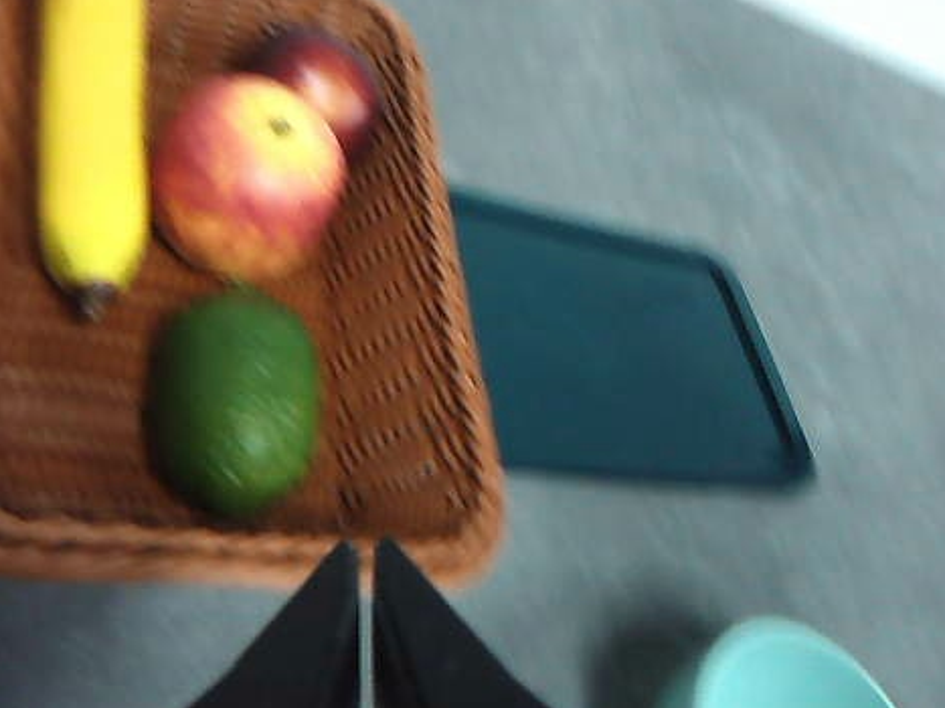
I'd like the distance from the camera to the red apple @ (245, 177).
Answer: ~32.3 cm
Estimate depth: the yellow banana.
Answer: ~33.3 cm
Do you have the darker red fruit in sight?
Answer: Yep
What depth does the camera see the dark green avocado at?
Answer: ~28.4 cm
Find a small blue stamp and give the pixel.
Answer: No small blue stamp in view
